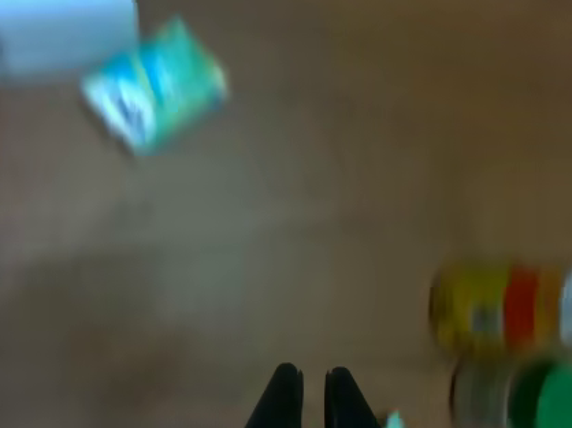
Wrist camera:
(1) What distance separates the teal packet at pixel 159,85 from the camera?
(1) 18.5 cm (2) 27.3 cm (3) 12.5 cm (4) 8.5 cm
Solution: (2) 27.3 cm
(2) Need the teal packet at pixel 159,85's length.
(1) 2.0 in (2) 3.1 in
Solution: (2) 3.1 in
